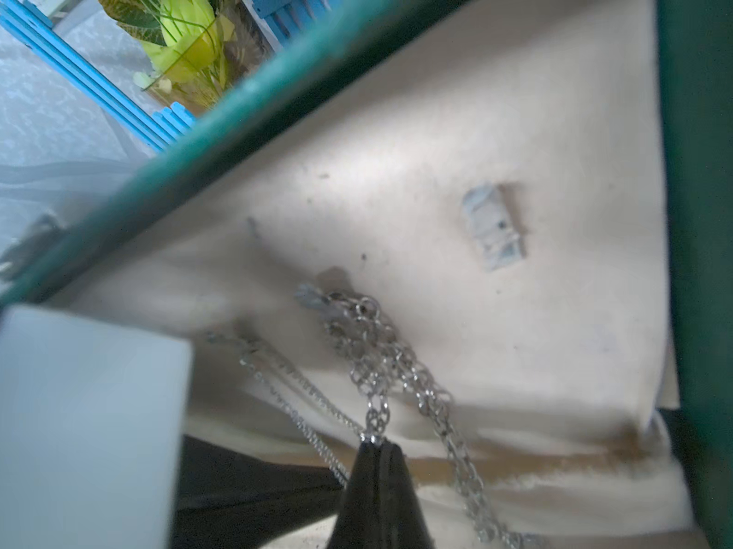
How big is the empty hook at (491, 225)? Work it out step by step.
Physical size: about 1.7 cm
Opposite edges: (474, 187), (509, 265)
Size in pixels = sqrt((509 - 474)^2 + (265 - 187)^2) = 85 px
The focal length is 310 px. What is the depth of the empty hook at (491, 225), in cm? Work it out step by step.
Distance = focal length * physical size / size in pixels = 310 * 1.7 / 85 = 6.2 cm
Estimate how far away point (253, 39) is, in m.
0.384
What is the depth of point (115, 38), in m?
0.464
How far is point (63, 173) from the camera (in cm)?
45.3
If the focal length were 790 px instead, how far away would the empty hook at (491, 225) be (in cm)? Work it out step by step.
Distance = focal length * physical size / size in pixels = 790 * 1.7 / 85 = 15.8 cm
